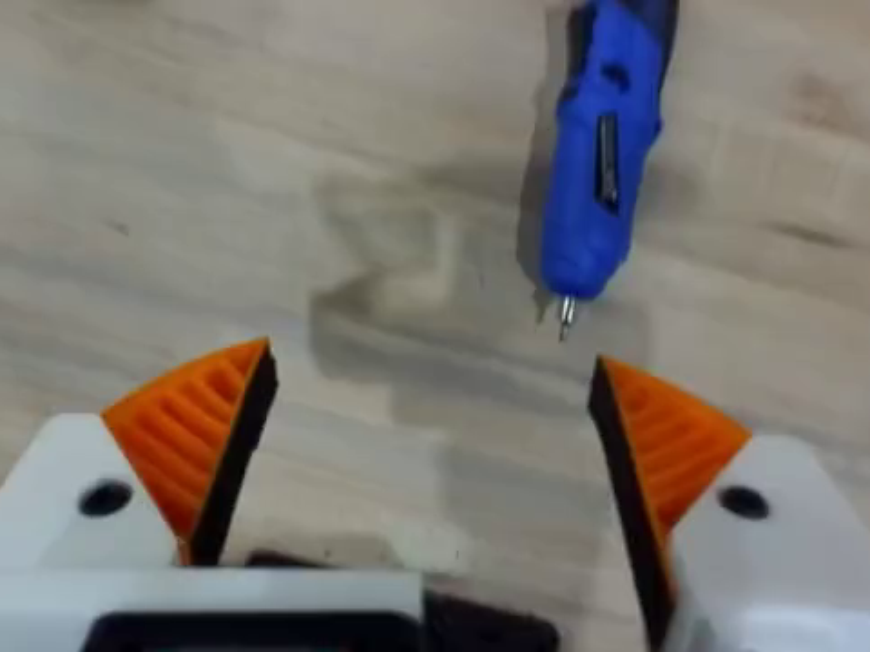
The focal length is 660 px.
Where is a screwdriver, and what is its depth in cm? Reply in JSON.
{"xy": [624, 47], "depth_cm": 32.8}
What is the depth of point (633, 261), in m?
0.382
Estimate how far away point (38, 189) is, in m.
0.366
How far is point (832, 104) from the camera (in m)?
0.372
